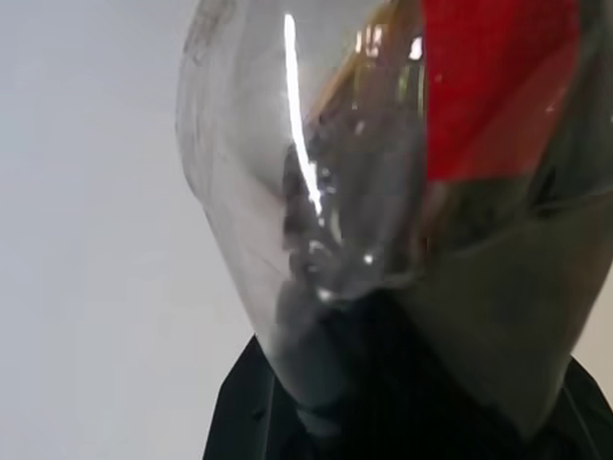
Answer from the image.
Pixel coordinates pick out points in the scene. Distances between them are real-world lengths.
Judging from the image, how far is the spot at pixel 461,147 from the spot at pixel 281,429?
4.2 centimeters
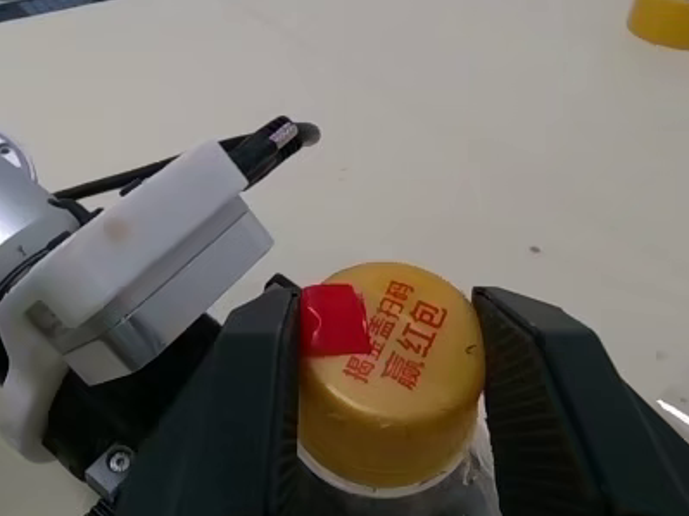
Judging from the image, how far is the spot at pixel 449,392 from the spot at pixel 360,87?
42.0 centimeters
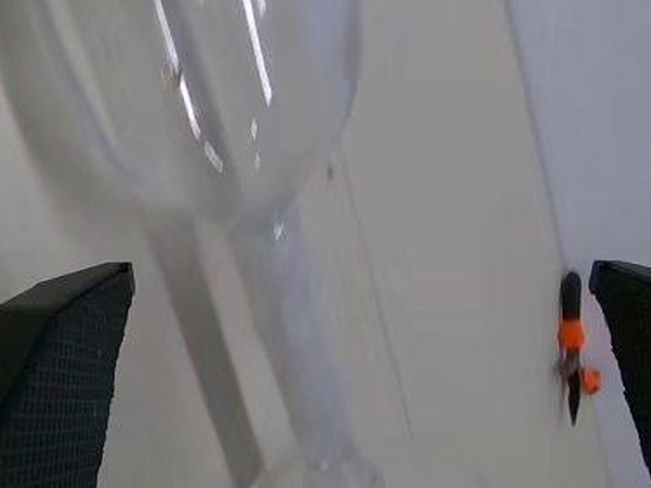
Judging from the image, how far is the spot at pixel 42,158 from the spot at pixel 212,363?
7.3 centimeters
